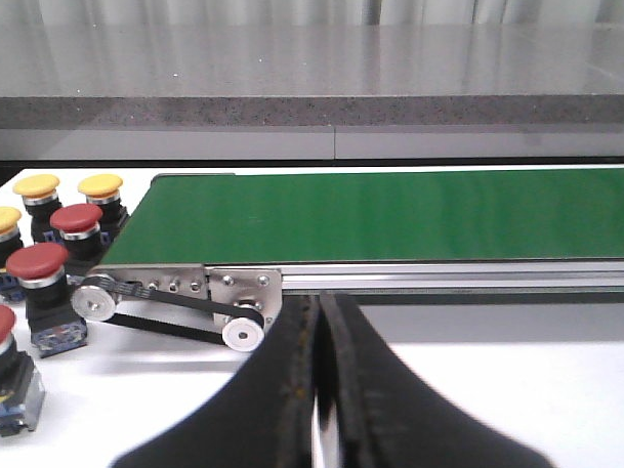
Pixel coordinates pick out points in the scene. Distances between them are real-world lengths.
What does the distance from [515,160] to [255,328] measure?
472mm

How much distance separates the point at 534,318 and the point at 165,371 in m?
0.28

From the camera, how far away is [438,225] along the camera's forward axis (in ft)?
1.26

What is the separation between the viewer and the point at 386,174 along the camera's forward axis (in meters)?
0.47

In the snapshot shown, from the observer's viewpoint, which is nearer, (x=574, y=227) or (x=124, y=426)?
(x=124, y=426)

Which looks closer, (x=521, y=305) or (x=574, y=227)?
(x=574, y=227)

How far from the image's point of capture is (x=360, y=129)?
0.64 metres

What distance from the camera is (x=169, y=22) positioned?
112.1 cm

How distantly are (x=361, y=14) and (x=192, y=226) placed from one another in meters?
0.93

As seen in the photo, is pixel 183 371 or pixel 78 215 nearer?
pixel 183 371

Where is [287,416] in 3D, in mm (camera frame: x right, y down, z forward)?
(-3, 25, 71)

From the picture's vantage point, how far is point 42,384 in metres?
0.34

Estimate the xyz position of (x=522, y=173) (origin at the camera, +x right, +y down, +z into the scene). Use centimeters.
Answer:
(19.3, -5.6, 46.1)

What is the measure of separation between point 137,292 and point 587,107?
56.3 cm

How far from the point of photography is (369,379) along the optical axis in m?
0.08

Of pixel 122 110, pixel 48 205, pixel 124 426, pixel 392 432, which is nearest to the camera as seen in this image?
pixel 392 432

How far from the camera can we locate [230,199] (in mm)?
432

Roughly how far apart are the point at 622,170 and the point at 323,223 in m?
0.29

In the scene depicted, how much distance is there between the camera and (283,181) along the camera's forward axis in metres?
0.46

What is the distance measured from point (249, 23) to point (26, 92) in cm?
61.7

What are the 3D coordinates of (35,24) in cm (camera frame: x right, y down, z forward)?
(-62.1, -47.2, 112.3)

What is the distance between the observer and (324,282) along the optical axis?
1.143 feet

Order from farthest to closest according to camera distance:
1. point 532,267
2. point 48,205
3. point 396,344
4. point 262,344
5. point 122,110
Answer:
point 122,110
point 48,205
point 396,344
point 532,267
point 262,344
